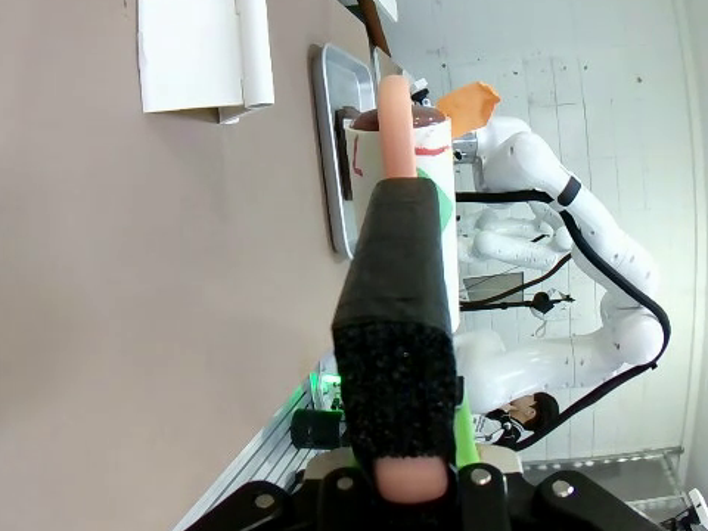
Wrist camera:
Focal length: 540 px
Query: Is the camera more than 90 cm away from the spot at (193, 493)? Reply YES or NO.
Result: NO
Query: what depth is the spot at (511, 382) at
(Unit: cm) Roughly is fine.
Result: It's 100 cm away.
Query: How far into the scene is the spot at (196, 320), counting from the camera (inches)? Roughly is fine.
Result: The depth is 18 in.
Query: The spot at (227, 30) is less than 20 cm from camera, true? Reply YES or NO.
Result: NO
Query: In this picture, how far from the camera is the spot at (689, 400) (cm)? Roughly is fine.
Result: The spot at (689, 400) sits about 359 cm away.
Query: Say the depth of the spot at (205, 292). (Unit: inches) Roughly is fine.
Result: About 19 in.
